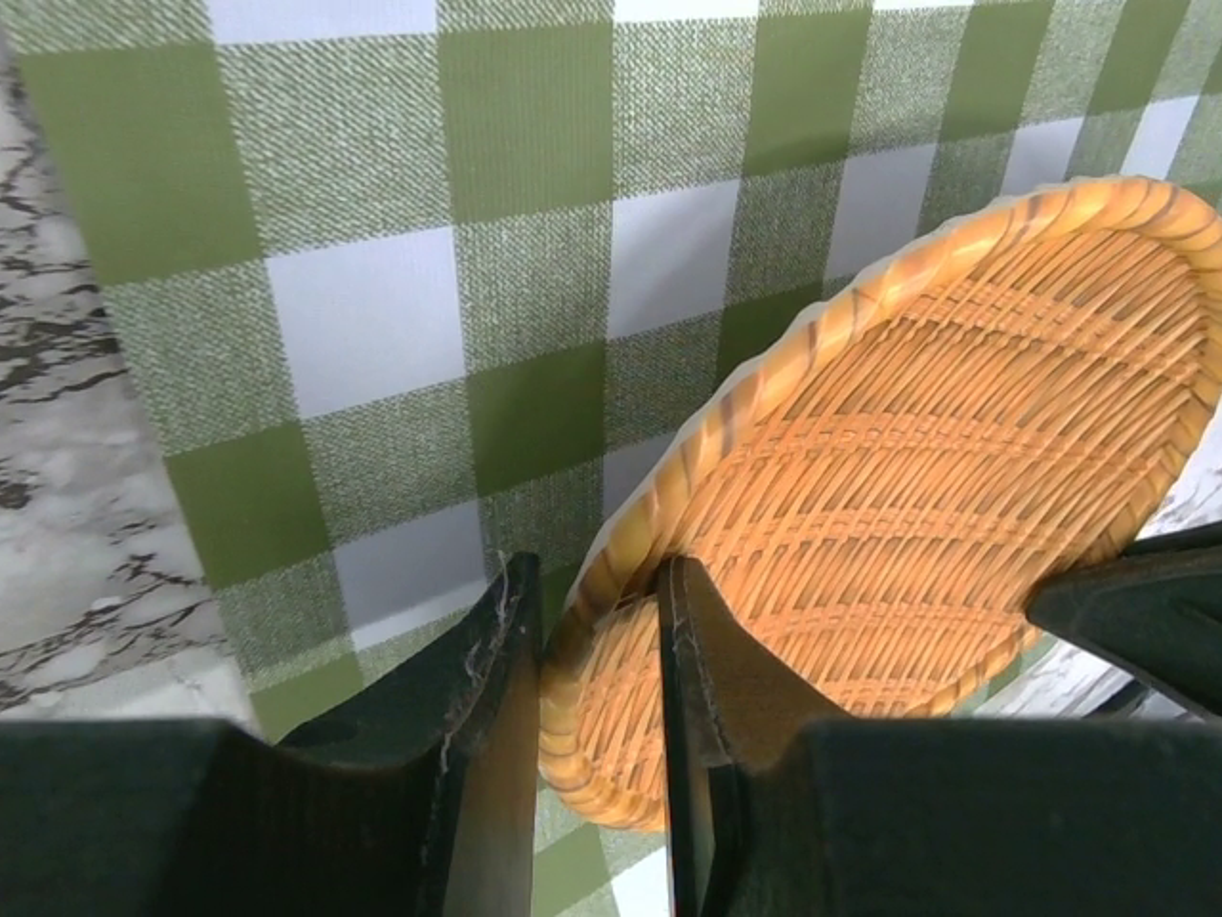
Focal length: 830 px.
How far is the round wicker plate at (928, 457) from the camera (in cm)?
16.6
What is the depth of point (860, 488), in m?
0.178
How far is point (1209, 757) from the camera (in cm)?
3.3
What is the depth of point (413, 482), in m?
0.136
